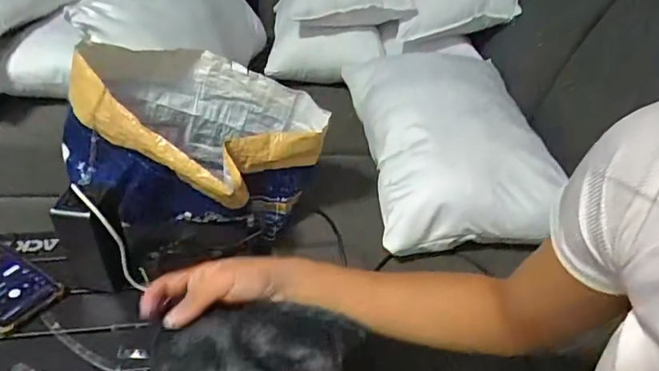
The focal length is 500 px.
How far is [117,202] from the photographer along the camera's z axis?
27.41 inches

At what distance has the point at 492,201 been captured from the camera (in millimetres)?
730

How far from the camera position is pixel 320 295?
17.55 inches

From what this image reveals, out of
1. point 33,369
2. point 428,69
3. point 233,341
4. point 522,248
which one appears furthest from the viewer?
point 428,69

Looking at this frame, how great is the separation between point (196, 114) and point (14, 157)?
48.3 cm

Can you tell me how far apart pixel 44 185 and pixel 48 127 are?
0.454ft

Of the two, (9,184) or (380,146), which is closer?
(380,146)

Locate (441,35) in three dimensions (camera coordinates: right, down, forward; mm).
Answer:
(237, -317, 1064)

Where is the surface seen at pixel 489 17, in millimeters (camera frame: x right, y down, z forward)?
(336, -351, 1055)

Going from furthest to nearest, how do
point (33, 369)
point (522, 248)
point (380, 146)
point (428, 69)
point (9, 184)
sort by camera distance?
point (9, 184)
point (428, 69)
point (380, 146)
point (522, 248)
point (33, 369)

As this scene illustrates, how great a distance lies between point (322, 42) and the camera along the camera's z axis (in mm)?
1073

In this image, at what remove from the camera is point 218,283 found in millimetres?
421

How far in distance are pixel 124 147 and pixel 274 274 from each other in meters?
0.296

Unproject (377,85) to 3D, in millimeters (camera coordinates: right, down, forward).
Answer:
(89, -184, 921)

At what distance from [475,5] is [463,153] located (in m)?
0.433

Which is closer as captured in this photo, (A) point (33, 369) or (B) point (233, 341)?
(B) point (233, 341)

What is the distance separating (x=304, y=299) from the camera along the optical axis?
444 mm

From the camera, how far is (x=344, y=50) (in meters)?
1.087

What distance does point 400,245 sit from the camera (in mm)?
707

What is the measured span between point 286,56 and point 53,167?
0.541 meters

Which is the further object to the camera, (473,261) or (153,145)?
(473,261)

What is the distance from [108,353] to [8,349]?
4.18 inches

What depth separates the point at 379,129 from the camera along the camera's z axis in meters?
0.863
